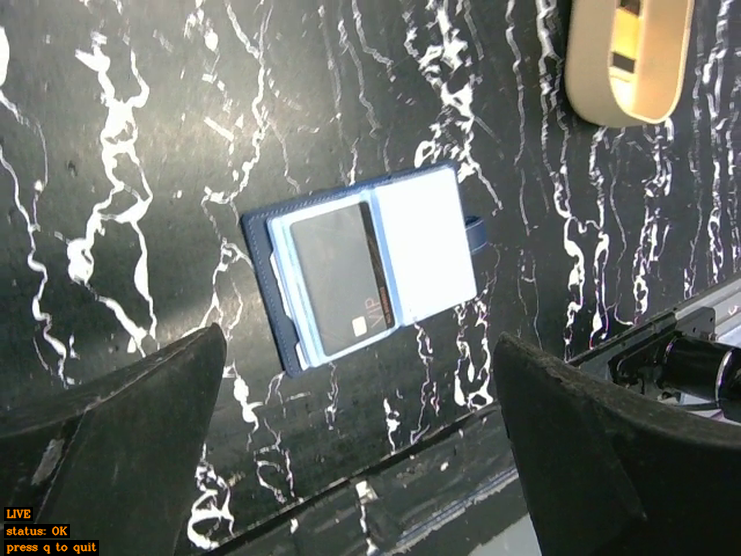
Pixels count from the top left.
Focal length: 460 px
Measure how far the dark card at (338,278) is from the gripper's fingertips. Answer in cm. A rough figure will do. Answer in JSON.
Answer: {"value_cm": 13}
